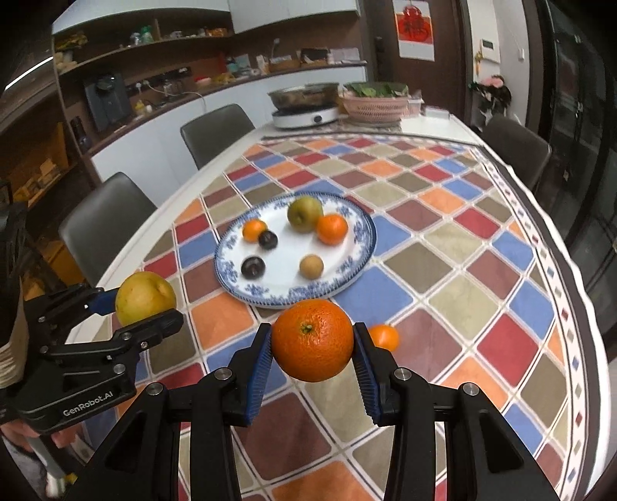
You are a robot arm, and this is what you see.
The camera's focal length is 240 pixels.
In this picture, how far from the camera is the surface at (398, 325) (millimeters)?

About 216 mm

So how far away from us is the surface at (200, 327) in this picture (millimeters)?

About 245 mm

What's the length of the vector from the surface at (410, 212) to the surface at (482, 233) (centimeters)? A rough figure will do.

About 12 cm

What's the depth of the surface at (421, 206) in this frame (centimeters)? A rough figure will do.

About 34 cm

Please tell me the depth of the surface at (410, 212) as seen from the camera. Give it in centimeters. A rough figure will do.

About 33 cm

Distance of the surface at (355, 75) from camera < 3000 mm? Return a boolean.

True

